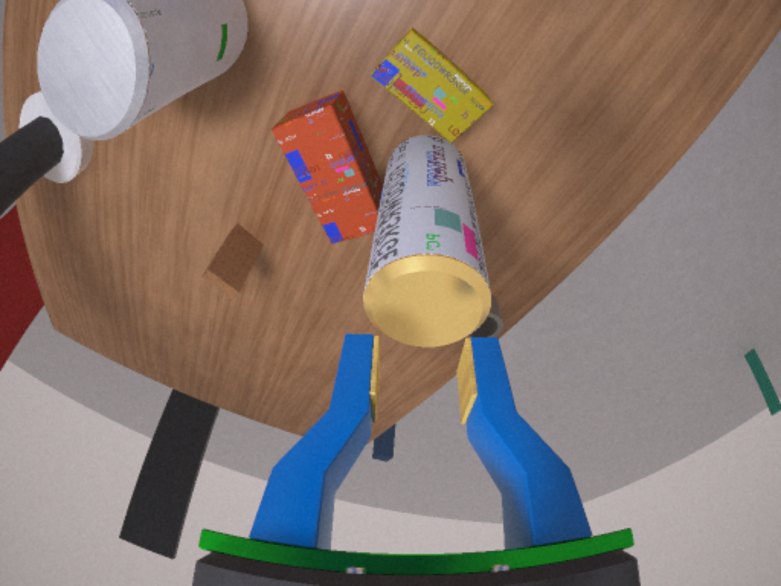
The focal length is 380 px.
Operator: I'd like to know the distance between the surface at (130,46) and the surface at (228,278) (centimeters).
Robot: 18 cm
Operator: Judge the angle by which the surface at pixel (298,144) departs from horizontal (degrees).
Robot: 0°
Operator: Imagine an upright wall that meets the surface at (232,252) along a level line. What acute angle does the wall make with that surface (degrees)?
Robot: 0°
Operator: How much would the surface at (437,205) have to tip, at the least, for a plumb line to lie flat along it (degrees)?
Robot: 0°
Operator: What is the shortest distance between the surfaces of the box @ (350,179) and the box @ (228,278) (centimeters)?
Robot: 8 cm
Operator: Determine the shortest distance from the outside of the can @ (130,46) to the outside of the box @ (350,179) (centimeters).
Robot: 5 cm
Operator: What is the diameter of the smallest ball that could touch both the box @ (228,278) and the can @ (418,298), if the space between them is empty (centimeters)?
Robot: 12 cm
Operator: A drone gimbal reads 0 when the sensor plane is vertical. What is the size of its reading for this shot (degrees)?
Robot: 46°
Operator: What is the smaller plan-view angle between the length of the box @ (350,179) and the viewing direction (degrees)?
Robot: 24°
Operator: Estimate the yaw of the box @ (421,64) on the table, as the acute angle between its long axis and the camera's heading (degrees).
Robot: 54°
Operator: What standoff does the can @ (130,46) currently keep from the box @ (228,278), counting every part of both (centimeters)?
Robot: 12 cm
